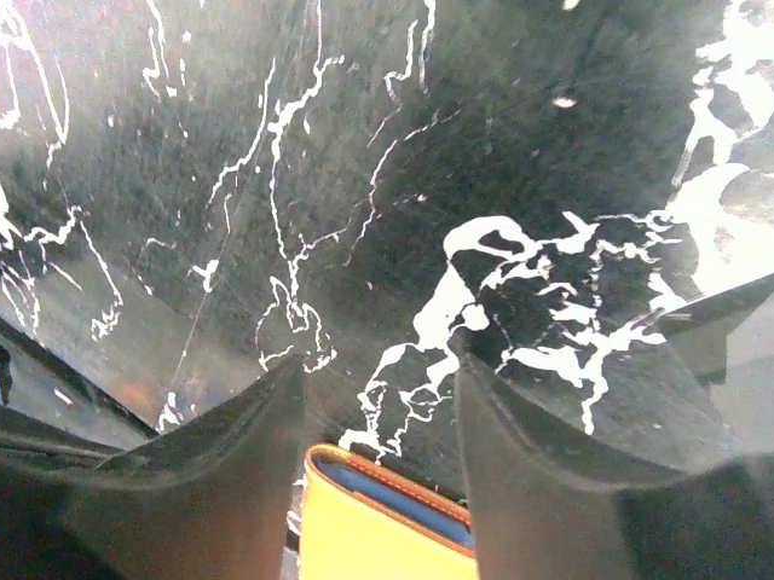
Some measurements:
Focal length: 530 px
How far are you from the card holder seen at (382, 532)? Measure from the fingertips. Answer in centimeters.
=> About 8.2 cm
